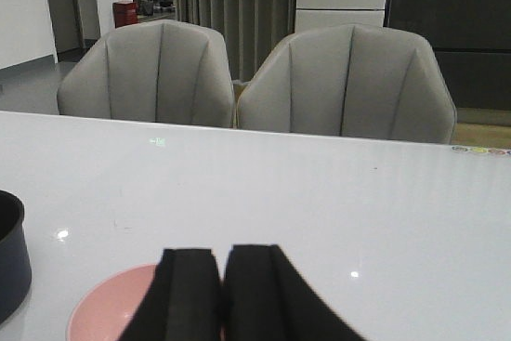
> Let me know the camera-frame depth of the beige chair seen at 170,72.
123.6 centimetres
